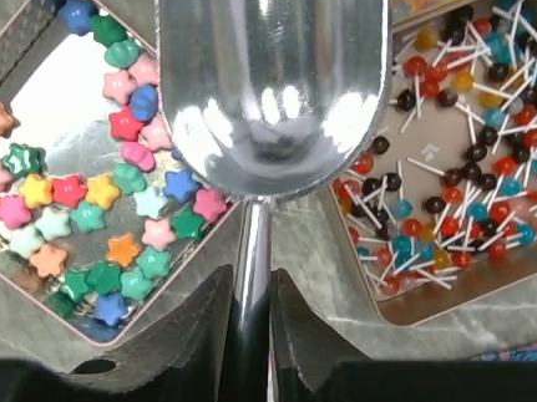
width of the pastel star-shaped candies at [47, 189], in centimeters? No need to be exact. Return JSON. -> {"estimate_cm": 2}
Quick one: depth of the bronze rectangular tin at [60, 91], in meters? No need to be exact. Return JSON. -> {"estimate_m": 0.33}
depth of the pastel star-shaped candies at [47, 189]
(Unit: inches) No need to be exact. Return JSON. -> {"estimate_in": 13}
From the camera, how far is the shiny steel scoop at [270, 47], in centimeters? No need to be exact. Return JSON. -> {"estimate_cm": 12}
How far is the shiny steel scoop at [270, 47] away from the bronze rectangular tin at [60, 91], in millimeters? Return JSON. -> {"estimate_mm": 261}
